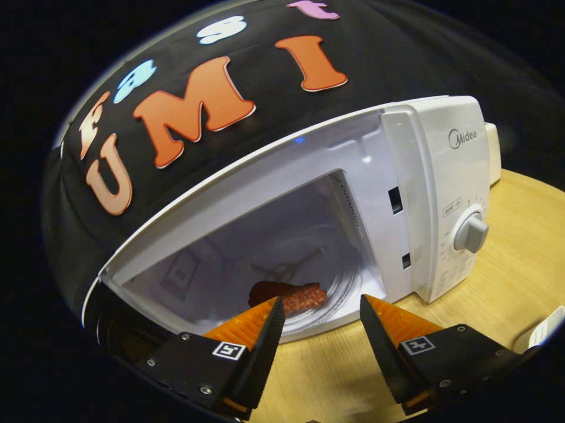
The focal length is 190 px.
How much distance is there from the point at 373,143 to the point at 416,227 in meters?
0.083

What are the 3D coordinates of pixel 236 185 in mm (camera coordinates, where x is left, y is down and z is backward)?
(26, -16, -101)

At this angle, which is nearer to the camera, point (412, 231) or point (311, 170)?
point (311, 170)

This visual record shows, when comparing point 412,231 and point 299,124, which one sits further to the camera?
point 299,124

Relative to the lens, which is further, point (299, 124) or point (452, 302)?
point (299, 124)

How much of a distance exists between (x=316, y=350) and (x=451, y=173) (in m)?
0.269

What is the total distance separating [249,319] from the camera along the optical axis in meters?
0.103

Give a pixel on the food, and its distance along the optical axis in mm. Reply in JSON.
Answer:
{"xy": [298, 296], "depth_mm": 238}

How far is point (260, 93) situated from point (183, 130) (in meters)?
0.245

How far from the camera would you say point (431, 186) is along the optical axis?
85mm

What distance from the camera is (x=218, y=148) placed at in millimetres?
474

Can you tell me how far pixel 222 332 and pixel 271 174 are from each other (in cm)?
10.8

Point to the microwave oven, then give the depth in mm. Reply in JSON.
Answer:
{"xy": [439, 194], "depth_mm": 83}

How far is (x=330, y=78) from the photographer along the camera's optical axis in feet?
1.333

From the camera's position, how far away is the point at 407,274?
0.161 m

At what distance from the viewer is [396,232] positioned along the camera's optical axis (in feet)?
0.438

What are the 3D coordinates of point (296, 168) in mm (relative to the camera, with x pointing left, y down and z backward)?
(-8, -27, -102)

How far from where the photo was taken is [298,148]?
0.314 ft

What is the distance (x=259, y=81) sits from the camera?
0.401 meters
